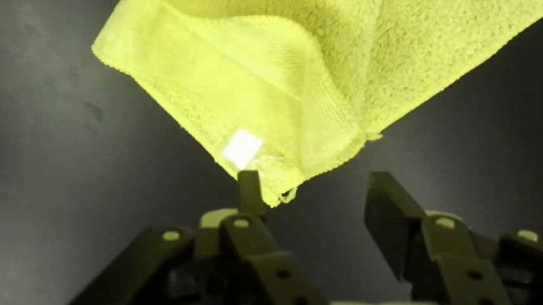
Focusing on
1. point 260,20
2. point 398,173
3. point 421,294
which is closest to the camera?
point 421,294

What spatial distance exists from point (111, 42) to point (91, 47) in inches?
1.21

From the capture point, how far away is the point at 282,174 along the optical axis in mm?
268

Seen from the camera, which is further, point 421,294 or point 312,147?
point 312,147

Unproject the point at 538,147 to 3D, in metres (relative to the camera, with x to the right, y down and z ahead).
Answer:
(0.141, -0.003, 0.261)

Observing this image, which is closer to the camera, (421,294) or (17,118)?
(421,294)

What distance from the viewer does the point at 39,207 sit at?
31.5 centimetres

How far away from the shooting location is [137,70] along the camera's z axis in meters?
0.232

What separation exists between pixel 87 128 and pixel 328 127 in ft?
0.511

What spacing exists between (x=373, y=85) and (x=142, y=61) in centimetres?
11.8

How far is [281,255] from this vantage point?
10.6 centimetres

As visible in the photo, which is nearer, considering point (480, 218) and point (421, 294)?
point (421, 294)

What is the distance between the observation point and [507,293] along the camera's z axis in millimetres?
97

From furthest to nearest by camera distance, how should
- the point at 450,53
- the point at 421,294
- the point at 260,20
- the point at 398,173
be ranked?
1. the point at 398,173
2. the point at 450,53
3. the point at 260,20
4. the point at 421,294

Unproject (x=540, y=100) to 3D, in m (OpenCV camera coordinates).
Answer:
(0.134, -0.026, 0.247)

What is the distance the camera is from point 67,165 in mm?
295

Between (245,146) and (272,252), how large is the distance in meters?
0.151

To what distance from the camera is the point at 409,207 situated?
0.143m

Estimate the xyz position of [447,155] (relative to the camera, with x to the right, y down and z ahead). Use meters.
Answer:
(0.096, 0.001, 0.267)

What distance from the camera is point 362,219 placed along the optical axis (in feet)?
0.968

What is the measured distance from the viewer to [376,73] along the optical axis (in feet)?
0.782

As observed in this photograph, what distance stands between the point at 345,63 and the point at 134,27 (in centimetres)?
10.3

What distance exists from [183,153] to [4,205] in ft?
0.478
